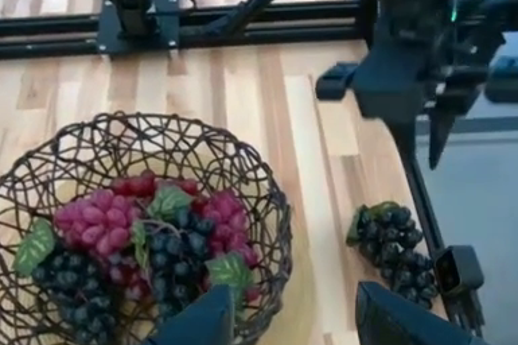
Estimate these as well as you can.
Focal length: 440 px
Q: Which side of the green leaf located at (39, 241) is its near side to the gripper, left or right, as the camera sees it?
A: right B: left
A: A
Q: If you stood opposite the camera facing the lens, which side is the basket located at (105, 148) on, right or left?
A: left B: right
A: B
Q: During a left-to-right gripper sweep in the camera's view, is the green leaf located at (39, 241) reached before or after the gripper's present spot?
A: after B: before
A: B
